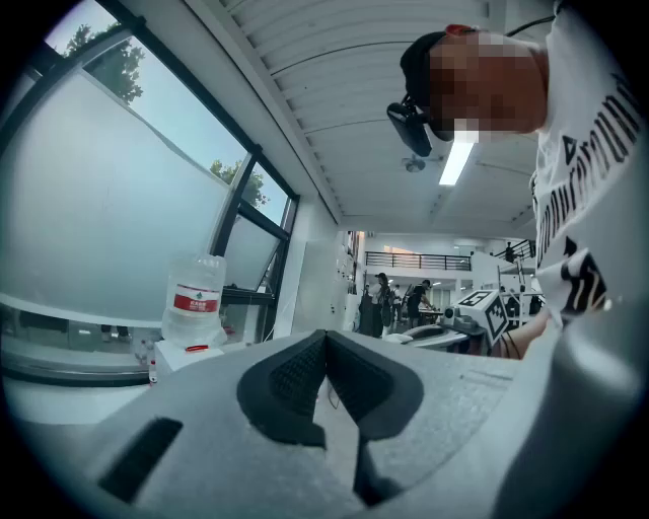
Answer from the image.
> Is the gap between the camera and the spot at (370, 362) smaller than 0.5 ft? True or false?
true
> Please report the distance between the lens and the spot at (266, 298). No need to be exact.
Somewhere near 6 ft.
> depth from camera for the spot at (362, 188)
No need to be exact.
Roughly 7 ft.
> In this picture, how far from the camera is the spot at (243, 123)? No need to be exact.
Depth: 4 ft.
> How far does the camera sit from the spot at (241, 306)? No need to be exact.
Roughly 5 ft.
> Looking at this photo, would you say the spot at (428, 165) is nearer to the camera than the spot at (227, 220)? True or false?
false
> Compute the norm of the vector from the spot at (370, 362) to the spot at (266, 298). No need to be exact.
About 6 ft.
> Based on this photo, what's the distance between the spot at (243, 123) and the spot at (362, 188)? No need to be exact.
It comes to 6 ft.
